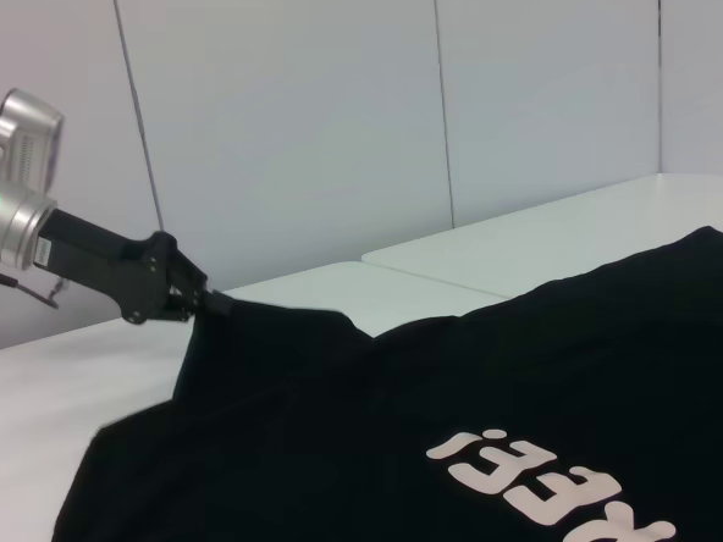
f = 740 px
[request] Estimate the distance between the camera and the surface at (446, 463). Tell me briefly.
[reply] 16.1 in from the camera.
[request] What's the camera depth reading for the surface at (22, 54)? Answer in a sentence.
[reply] The surface at (22, 54) sits about 29.2 in away.
[request] camera distance: the surface at (567, 60) less than the surface at (255, 267)? True or false?
[reply] False.
[request] Please report the distance between the lens and the surface at (627, 172). Tell me briefly.
[reply] Estimated at 45.9 in.
